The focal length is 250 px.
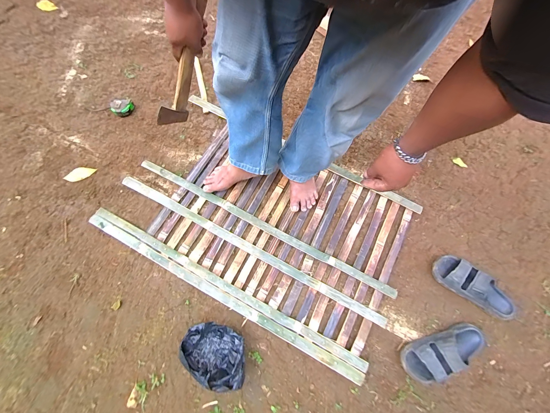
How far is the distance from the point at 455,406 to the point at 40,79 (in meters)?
1.97

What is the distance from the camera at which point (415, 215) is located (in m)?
0.98

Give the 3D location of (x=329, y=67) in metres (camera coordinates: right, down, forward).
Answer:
(0.108, -0.275, 0.500)

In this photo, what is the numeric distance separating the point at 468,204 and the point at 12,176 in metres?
1.78

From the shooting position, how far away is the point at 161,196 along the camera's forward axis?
3.067 ft

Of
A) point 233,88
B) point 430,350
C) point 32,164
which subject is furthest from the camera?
point 32,164

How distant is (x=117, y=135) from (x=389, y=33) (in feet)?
3.44

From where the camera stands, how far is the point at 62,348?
0.80 m

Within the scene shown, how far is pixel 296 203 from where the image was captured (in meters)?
0.93

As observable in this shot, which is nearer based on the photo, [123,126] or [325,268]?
[325,268]

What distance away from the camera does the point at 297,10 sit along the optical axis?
406mm

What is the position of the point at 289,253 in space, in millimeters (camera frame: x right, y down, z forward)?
(52, 167, 892)

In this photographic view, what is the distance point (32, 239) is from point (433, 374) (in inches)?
54.83

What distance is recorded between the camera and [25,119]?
1.04 m

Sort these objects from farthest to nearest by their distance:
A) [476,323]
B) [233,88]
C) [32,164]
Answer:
1. [32,164]
2. [476,323]
3. [233,88]

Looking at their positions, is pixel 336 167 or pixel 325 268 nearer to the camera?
pixel 325 268

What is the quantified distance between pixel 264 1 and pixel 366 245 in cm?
77.5

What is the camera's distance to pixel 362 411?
761mm

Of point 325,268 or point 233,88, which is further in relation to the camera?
point 325,268

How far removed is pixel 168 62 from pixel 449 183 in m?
1.33

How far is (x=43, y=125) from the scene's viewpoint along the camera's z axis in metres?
1.04

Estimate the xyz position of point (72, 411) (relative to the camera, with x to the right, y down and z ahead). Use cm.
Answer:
(-59.8, 60.3, 74.5)

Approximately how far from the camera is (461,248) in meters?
0.94
